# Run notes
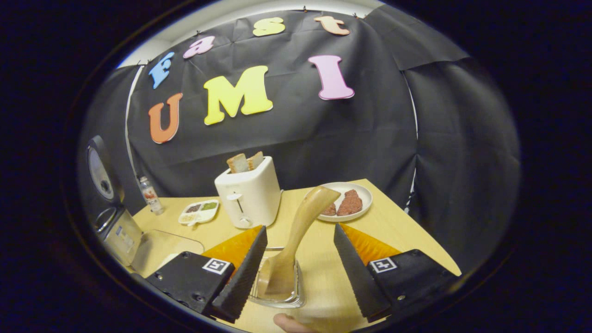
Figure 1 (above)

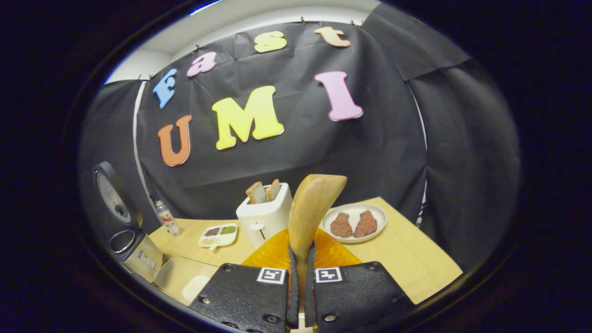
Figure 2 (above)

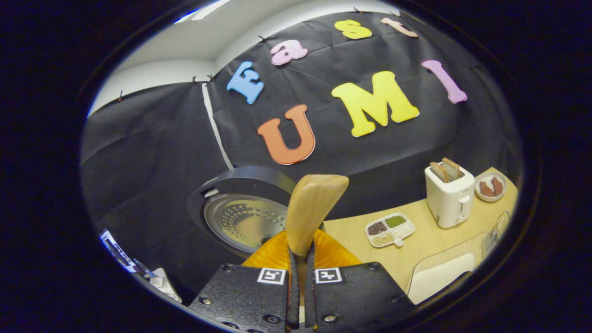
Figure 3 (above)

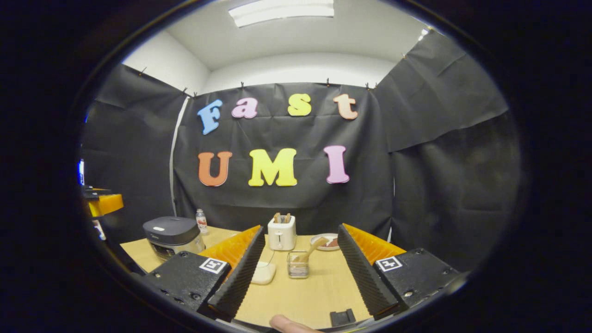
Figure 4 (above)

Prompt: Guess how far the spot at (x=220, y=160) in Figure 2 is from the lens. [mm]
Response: Around 675 millimetres.

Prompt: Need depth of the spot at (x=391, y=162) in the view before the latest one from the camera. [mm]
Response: Around 589 millimetres.

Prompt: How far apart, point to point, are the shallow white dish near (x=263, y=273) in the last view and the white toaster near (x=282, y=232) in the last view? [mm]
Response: Around 264 millimetres.

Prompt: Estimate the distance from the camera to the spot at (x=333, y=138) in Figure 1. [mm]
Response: Around 655 millimetres.

